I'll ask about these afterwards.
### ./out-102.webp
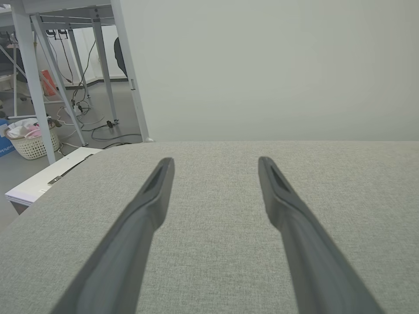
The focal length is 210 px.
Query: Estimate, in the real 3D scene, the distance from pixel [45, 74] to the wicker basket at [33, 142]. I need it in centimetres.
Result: 188.1
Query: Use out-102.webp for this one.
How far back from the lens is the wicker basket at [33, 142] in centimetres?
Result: 122.0
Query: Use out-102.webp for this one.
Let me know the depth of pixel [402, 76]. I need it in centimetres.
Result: 54.8
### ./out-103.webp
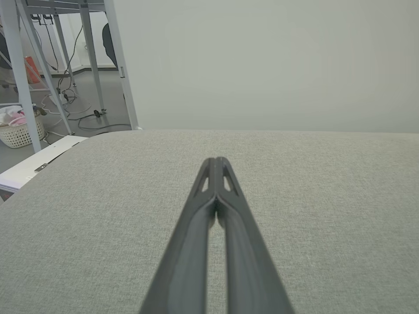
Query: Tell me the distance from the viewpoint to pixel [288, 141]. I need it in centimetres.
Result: 42.8
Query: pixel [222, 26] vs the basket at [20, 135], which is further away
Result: basket at [20, 135]
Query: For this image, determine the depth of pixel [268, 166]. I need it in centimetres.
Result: 34.8
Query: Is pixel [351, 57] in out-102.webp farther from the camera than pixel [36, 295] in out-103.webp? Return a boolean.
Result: True
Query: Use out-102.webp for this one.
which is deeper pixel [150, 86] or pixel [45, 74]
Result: pixel [45, 74]
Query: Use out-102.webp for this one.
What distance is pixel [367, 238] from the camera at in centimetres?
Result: 23.7
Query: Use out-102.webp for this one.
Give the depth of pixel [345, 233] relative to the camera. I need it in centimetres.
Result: 24.4
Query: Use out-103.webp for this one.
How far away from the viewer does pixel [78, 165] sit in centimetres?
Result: 39.0
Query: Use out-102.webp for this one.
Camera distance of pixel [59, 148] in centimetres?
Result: 136.4
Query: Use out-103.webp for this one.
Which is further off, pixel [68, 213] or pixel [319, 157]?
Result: pixel [319, 157]
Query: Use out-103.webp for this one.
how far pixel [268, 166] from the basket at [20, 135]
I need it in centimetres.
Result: 147.6
